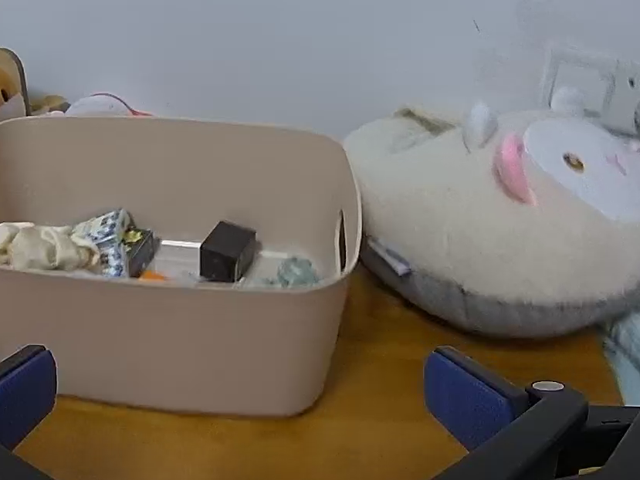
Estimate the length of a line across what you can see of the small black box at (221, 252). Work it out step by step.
True span ≈ 4.3 cm
Edge pixels: (200, 245), (251, 262)
Span in the image = √((251 - 200)² + (262 - 245)²) = 54 px
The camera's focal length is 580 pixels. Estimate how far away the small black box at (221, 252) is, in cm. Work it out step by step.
Distance from the camera = focal length × true span / span in the image = 580 × 4.3 / 54 = 46.2 cm
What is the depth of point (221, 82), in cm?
62.6
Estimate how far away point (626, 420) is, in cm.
7.9
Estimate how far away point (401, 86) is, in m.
0.60
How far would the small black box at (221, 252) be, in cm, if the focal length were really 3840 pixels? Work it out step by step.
Distance from the camera = focal length × true span / span in the image = 3840 × 4.3 / 54 = 305.8 cm
